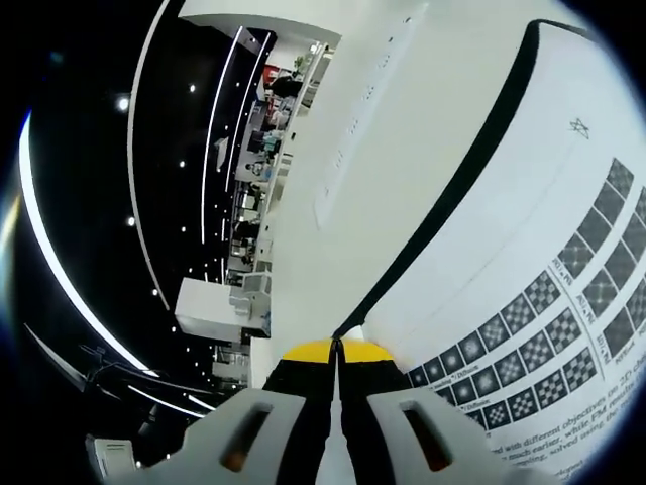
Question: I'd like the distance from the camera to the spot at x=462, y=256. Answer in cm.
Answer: Approximately 6.2 cm

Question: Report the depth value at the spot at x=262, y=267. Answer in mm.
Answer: Approximately 3116 mm

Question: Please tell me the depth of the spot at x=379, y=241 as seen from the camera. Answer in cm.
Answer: Approximately 13.3 cm

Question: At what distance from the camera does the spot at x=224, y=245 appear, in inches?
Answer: Approximately 207.8 in

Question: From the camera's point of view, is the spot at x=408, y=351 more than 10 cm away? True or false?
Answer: False

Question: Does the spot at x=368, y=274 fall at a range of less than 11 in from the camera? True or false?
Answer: True

